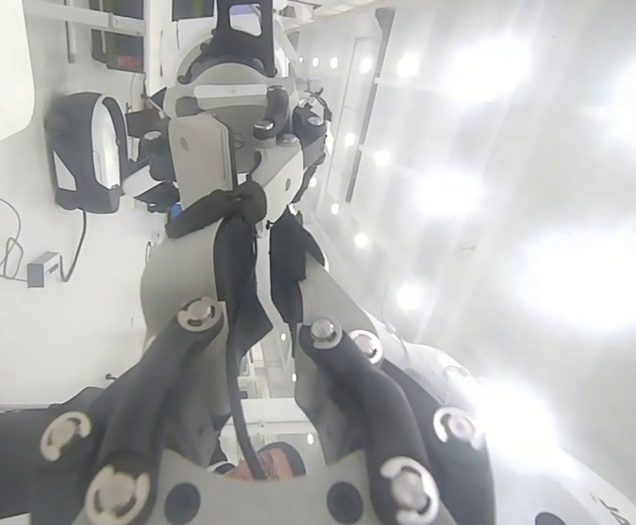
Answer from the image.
What's the range from the camera to the spot at pixel 630,253? Answer: about 3.59 metres
Could you work out the distance between the spot at pixel 96,288 and the spot at pixel 215,279? Answer: about 3.18 metres
Estimate the camera's range to the spot at pixel 58,483. Answer: about 0.06 metres
How much farther into the scene does the spot at pixel 557,174 lie than the spot at pixel 96,288? Answer: about 1.24 metres
